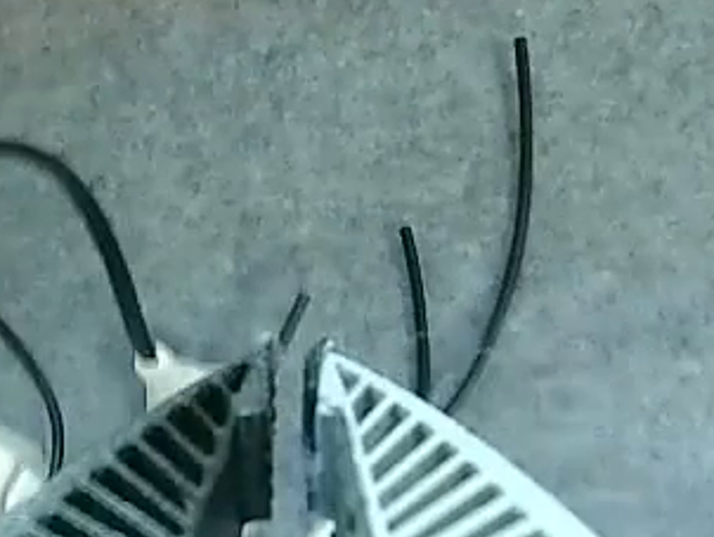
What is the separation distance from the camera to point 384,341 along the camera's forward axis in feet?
1.103

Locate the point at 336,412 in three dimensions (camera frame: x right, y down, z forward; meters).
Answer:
(-0.002, 0.016, 0.118)

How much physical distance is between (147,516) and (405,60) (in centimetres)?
27.9

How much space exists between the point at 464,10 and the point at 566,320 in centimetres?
11.2

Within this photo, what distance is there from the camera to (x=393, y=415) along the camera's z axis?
116 millimetres

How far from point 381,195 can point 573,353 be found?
0.260 feet

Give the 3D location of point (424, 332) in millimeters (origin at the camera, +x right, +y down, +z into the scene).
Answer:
(21, 20, 334)

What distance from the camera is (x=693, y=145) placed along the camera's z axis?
0.336 m

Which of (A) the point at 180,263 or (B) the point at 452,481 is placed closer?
(B) the point at 452,481

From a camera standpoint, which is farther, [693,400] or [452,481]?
[693,400]

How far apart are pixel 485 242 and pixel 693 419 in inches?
3.18

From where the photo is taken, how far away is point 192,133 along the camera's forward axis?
36.7 centimetres

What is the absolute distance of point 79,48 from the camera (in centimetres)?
38.3

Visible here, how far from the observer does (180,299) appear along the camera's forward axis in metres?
0.351

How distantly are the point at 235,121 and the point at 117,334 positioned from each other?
0.083 metres

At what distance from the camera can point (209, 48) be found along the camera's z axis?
375 millimetres

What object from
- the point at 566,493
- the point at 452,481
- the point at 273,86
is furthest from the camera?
the point at 273,86

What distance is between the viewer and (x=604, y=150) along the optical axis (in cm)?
34.1

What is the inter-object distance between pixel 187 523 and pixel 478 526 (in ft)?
0.090

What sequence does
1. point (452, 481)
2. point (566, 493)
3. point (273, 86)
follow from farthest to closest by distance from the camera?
1. point (273, 86)
2. point (566, 493)
3. point (452, 481)

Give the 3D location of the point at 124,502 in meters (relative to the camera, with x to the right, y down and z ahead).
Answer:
(-0.022, 0.022, 0.102)

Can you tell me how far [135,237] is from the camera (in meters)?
0.359
